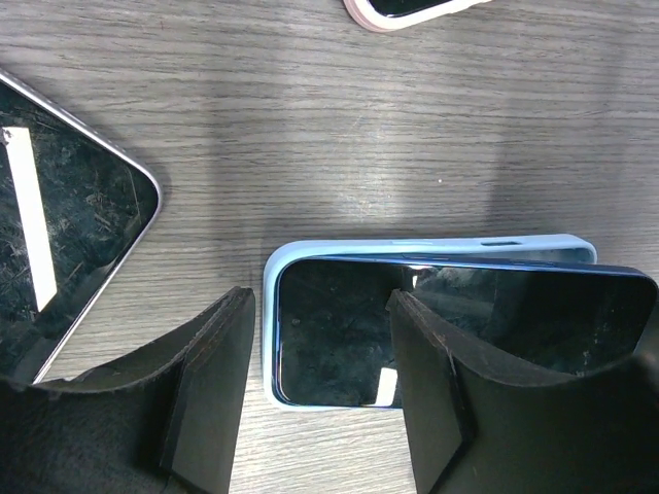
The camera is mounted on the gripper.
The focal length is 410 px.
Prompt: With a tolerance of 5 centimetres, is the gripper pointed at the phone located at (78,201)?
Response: no

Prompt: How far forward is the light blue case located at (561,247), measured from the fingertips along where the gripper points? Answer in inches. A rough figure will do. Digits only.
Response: 1

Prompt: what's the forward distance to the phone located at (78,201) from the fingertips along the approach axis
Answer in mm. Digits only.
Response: 10

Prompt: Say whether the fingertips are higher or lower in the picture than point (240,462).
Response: higher

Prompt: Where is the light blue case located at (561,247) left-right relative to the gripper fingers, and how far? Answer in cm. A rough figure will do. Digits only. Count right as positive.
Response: 10

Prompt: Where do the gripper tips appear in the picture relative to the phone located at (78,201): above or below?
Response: below

